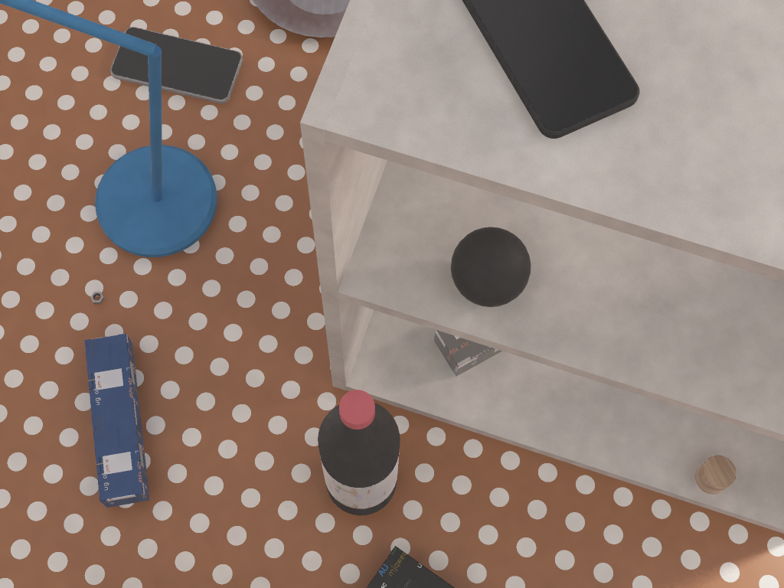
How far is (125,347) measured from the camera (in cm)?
128.6

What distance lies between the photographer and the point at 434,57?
2.519 feet

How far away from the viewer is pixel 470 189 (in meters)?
1.058

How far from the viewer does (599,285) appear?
1.028 metres

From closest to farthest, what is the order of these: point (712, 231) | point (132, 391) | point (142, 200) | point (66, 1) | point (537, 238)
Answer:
point (712, 231)
point (537, 238)
point (132, 391)
point (142, 200)
point (66, 1)

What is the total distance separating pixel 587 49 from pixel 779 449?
0.674 meters

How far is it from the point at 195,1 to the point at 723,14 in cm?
85.8

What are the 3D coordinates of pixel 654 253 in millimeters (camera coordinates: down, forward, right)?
(-35, 1039, 229)

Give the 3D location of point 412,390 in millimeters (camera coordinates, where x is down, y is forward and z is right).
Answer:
(104, 1296, 22)

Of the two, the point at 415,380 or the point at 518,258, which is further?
the point at 415,380

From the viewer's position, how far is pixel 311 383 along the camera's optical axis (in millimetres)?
1314

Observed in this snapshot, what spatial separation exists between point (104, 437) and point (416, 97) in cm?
64.8

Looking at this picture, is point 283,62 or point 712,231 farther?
point 283,62

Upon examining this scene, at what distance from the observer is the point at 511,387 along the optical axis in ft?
4.261

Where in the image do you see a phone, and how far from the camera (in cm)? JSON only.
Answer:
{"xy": [181, 66], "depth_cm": 144.1}

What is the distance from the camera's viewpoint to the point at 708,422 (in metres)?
1.288

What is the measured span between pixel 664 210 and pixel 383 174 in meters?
0.378

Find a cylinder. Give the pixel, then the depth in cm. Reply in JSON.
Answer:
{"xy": [715, 475], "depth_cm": 123.5}

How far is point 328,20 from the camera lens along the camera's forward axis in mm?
1465
